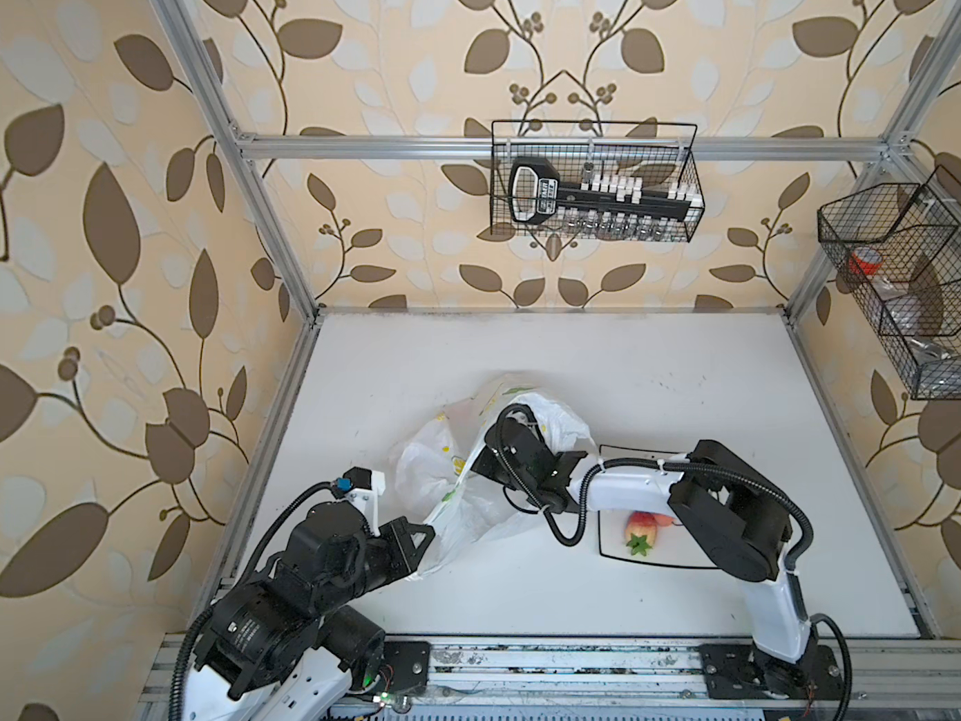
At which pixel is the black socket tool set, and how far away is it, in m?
(537, 195), 0.863 m
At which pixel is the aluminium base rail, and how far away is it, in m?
(466, 691), 0.737 m
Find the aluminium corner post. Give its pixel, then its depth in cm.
(814, 280), 117.2 cm
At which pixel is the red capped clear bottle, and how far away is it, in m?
(868, 260), 0.892 m
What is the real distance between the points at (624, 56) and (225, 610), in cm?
93.2
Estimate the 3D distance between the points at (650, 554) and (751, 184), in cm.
72.6
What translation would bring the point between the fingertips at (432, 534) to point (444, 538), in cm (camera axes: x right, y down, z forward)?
1.0, 2.0, 4.3
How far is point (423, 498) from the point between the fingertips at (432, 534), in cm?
10.1
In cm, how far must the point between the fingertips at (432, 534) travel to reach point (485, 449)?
13.7
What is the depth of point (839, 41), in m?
0.813
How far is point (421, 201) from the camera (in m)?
1.037
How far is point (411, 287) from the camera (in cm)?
121.7
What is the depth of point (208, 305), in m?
0.914
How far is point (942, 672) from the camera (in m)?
0.761
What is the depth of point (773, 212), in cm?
106.1
